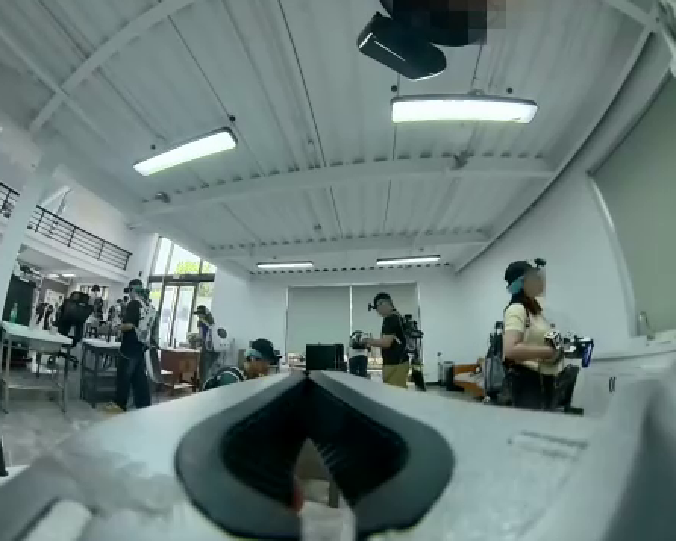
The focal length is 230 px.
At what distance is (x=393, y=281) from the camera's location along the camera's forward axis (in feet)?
15.17

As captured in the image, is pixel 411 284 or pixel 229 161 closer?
pixel 229 161

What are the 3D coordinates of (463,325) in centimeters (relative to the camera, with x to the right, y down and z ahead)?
(252.5, 110.3, 439.0)

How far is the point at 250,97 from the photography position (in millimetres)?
1406

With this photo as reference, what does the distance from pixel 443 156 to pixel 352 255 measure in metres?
2.41

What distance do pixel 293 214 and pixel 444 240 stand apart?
246.2 centimetres

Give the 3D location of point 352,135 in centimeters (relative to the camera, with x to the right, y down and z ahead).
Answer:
(16.1, -122.1, 188.4)

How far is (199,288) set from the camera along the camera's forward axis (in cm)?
430.8

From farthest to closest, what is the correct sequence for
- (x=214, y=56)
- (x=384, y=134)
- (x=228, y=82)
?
(x=384, y=134) > (x=228, y=82) > (x=214, y=56)

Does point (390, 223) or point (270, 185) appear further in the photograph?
point (390, 223)

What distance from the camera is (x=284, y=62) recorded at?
118.2 centimetres

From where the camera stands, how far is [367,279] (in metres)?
4.58

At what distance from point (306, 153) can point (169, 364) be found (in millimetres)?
3667

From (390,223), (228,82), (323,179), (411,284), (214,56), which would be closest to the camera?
(214,56)

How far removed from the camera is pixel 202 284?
4318 mm

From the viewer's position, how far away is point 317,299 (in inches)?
179.24

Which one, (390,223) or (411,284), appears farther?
(411,284)

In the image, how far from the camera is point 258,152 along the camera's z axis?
197.5cm

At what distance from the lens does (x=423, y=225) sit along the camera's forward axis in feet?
11.44

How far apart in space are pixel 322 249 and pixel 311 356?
1921 mm

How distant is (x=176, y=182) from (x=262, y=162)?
3.895 feet

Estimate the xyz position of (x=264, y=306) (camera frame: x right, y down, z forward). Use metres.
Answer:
(-1.449, 0.744, 4.358)

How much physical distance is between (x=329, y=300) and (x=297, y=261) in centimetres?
104.1
